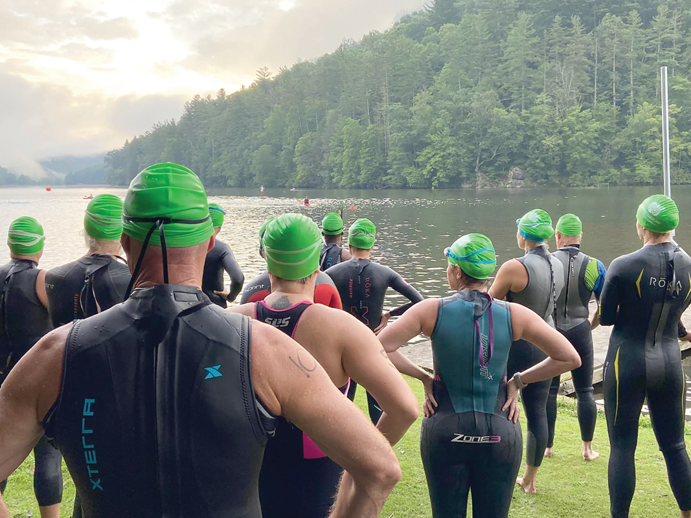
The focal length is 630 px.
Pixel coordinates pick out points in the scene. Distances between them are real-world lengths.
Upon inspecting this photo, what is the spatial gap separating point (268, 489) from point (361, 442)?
1109 mm

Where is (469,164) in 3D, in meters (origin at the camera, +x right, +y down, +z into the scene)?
(15.52, -11.92, 79.19)

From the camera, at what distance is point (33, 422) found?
148cm

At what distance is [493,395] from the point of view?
3.36 m

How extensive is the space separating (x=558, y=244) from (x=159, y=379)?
4.92 meters

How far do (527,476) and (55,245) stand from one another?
34.8 m

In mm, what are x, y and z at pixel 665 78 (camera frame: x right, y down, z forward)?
(4024, -2278, 7981)

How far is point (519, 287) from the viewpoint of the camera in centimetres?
510

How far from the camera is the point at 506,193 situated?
6753 cm

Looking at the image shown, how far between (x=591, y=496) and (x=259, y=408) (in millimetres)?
4360

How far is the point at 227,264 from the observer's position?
6.39 meters

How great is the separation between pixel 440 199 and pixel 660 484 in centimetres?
5888

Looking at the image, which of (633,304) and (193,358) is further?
(633,304)

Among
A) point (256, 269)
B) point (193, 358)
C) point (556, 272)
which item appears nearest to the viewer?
point (193, 358)

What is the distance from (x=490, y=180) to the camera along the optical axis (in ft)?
253

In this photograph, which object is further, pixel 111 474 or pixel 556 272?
pixel 556 272

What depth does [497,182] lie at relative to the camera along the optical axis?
76491 millimetres

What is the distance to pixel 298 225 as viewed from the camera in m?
2.61

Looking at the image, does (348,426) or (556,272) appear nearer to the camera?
(348,426)

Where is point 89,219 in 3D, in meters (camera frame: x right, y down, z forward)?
(-1.55, -0.24, 3.77)

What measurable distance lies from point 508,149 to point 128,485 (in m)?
80.0

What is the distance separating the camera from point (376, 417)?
579 centimetres

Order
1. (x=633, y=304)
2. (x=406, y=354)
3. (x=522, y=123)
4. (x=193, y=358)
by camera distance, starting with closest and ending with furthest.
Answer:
(x=193, y=358)
(x=633, y=304)
(x=406, y=354)
(x=522, y=123)
